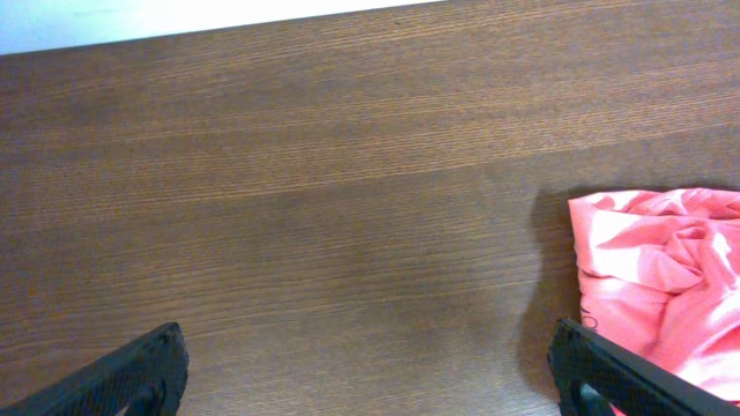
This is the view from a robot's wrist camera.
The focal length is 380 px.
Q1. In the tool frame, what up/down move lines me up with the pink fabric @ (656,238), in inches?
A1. Go 3.1 in down.

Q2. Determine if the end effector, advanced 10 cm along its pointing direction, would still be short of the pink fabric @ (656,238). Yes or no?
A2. yes

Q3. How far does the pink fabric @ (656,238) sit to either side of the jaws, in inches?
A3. Just about 8.8 in right.

